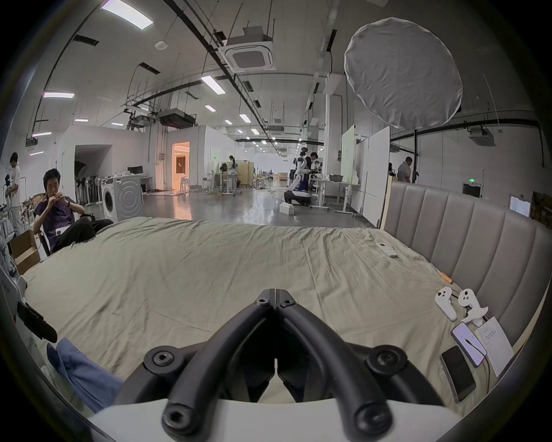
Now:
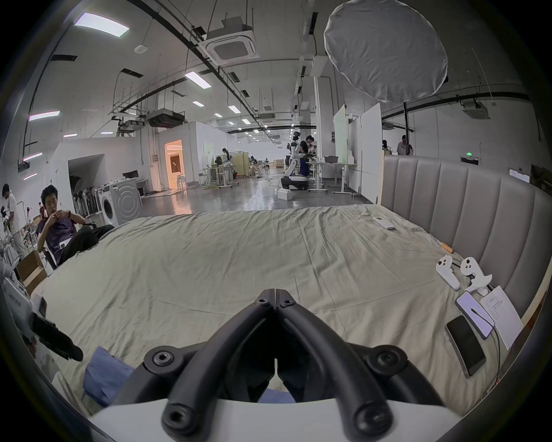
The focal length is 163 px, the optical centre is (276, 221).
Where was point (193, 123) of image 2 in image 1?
[202, 127]
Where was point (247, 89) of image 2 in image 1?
[260, 100]
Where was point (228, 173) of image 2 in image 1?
[232, 181]
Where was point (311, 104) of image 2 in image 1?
[321, 121]
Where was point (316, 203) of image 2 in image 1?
[317, 220]
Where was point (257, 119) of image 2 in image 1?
[266, 130]
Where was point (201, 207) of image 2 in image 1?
[201, 212]
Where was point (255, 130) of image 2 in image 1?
[263, 141]
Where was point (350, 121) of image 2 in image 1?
[358, 141]
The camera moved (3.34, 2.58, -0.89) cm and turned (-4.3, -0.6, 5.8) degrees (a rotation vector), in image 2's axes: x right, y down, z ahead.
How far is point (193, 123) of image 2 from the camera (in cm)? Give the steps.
In image 1: (202, 127)
Lens distortion: too large to triangulate
Estimated depth ≈ 575.2 cm
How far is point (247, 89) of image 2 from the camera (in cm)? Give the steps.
In image 1: (260, 100)
Lens distortion: too large to triangulate
Estimated depth ≈ 567.9 cm
